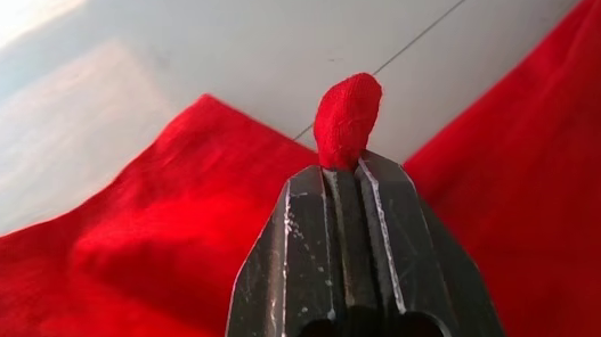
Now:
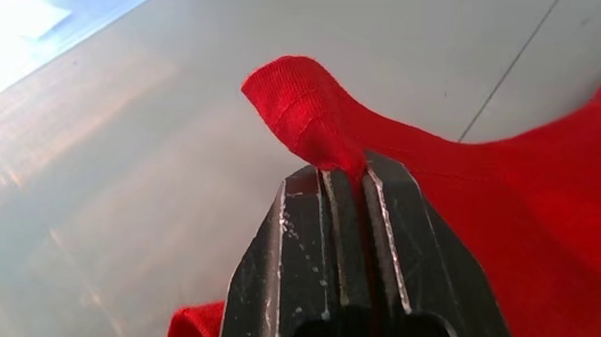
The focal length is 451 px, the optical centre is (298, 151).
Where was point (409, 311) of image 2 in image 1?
on the gripper
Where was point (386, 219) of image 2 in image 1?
on the gripper
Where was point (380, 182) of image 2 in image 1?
on the gripper
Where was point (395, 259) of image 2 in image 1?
on the gripper
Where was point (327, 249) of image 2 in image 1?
on the gripper
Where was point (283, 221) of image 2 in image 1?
on the gripper
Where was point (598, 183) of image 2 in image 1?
hidden
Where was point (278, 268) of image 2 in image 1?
on the gripper
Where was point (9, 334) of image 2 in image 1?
out of view
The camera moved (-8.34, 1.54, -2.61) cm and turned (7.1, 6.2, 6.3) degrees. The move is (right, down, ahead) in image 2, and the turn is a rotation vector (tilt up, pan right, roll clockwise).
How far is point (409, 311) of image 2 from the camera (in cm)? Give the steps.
In image 1: it moves with the camera, so can't triangulate
Depth ≈ 5.5 cm
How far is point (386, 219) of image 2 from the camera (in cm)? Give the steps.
In image 1: it moves with the camera, so can't triangulate
Depth ≈ 6.6 cm
